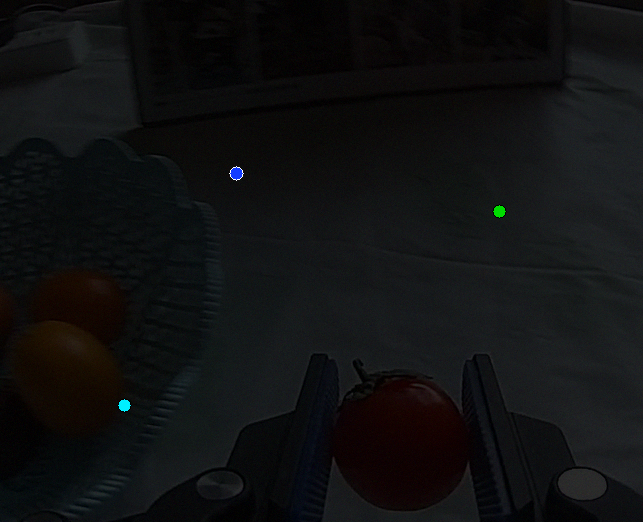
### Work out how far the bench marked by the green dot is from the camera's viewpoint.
~288 mm

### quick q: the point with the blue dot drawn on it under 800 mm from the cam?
yes

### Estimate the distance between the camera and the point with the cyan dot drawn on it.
~209 mm

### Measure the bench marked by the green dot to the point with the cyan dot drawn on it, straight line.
~197 mm

